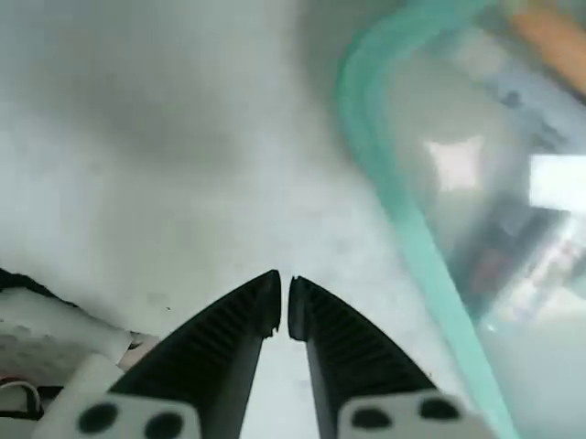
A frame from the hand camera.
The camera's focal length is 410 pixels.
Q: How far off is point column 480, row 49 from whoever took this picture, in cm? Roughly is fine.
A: 15 cm or so.
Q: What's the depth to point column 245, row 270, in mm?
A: It's roughly 191 mm from the lens.
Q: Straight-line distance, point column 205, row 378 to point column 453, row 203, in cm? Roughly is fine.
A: It's about 13 cm.
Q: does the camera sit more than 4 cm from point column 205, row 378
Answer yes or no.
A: Yes
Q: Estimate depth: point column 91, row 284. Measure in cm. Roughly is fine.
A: Its depth is about 20 cm.
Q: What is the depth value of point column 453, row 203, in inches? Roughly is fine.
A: Maybe 7 in.
